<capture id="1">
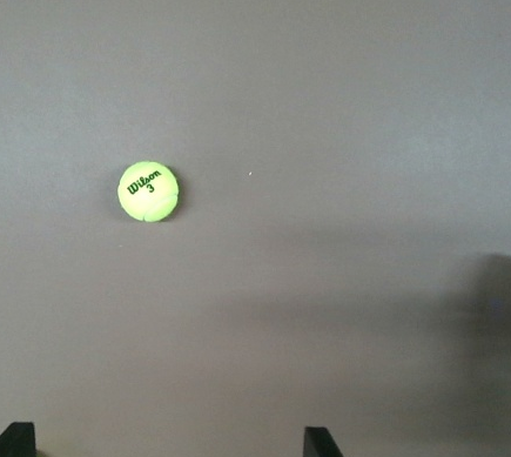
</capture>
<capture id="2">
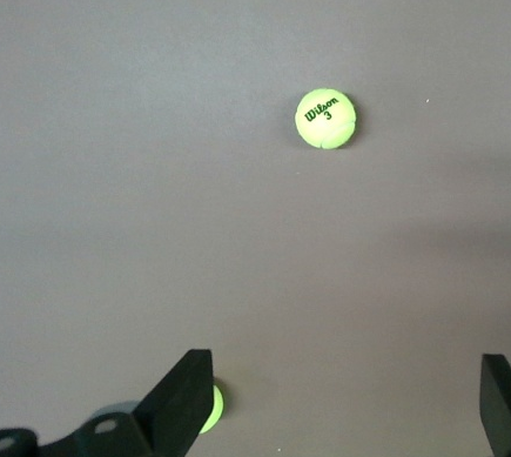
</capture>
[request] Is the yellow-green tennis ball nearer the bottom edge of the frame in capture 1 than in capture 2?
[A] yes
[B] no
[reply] A
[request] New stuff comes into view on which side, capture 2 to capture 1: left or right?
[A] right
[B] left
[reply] A
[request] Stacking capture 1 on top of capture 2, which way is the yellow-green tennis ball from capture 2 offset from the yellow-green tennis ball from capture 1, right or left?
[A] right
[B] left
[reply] A
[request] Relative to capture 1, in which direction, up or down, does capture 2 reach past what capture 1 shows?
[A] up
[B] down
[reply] B
